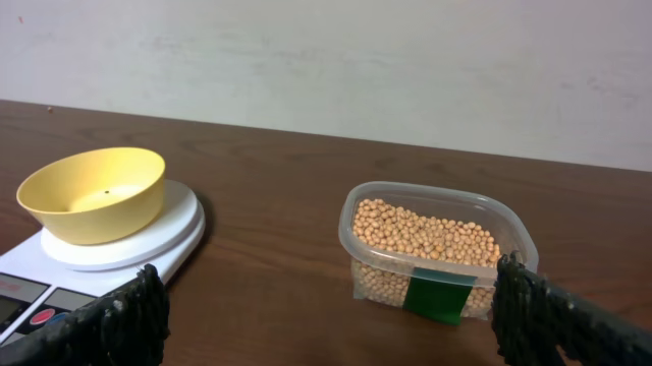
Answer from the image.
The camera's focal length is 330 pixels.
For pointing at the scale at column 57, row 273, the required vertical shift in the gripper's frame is down.
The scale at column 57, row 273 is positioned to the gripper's left.
